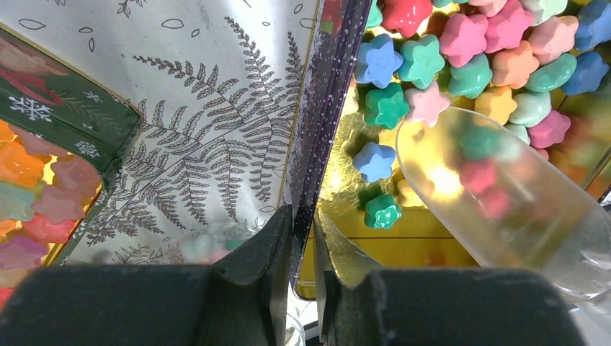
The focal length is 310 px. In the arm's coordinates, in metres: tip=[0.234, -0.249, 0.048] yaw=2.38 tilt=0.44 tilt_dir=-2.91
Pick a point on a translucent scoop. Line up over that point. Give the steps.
Translucent scoop: pixel (504, 210)
Where the gripper would land: (290, 186)
Error right in the picture: about 0.098 m
Error up in the picture: about 0.000 m
Picture right, in the arm's axes = (cos(yaw), sin(yaw)) = (cos(2.38), sin(2.38)) = (-0.724, 0.690)
Picture up, in the arm's axes = (-sin(yaw), cos(yaw)) = (-0.690, -0.724)
Move = error right * picture right + error up * picture up = 0.098 * (-0.724, 0.690) + 0.000 * (-0.690, -0.724) = (-0.071, 0.068) m
Goal = tip + move = (0.234, -0.249) + (-0.071, 0.068) = (0.163, -0.181) m
Distance to move = sqrt((-0.071)^2 + 0.068^2) = 0.098 m
Lined up before moving (within 0.02 m)? 0.098 >= 0.02, so no
